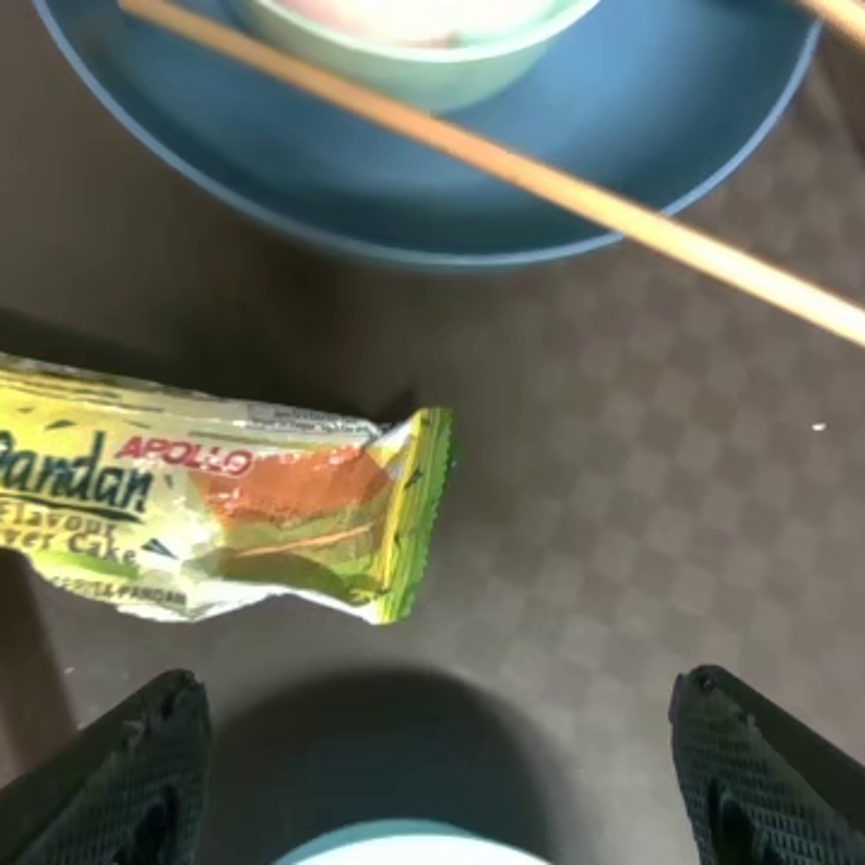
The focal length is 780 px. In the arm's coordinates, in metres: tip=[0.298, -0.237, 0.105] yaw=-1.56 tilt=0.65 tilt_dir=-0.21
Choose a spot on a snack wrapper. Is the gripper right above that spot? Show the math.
Snack wrapper: pixel (186, 503)
Going straight down, the gripper lands at: (358, 638)
Error right in the image ≈ -0.045 m
Error up in the image ≈ 0.033 m
Image right, in the arm's axes = (cos(yaw), sin(yaw)) = (cos(-1.56), sin(-1.56)) = (0.011, -1.000)
Image up, in the arm's axes = (-sin(yaw), cos(yaw)) = (1.000, 0.011)
Move = error right · image right + error up · image up = -0.045 · (0.011, -1.000) + 0.033 · (1.000, 0.011) = (0.033, 0.045) m
Goal = tip + move = (0.298, -0.237) + (0.033, 0.045) = (0.331, -0.192) m
Distance to move = √(0.033² + 0.045²) = 0.056 m
Lined up (within 0.02 m)? 0.056 ≥ 0.02, so no
